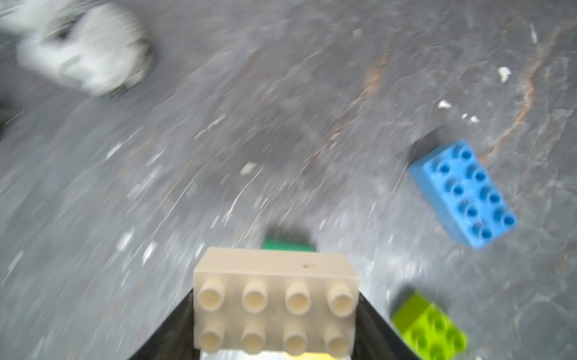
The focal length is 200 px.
> What's the camera's distance to the surface at (300, 119), in mm?
164 mm
> the camera and the surface at (486, 52) more than 400 mm apart? Write 1 for yes and 0 for no.
0
> Is the surface at (255, 187) nearer than 80 mm to the camera or not? Write 1 for yes and 0 for no.
0
> Find the real distance, not the image one, between the surface at (405, 336) and the surface at (255, 187). Answer in mm.
148 mm
> How far are the surface at (380, 234) and the surface at (300, 119) from each other, in mm?
107 mm
> How far does the surface at (405, 336) lie from the point of view of this shot, in mm?
142 mm
> What's the range from the camera to the surface at (333, 176), in mm?
162 mm
> Give me the depth of the surface at (437, 209). Answer in mm.
151 mm
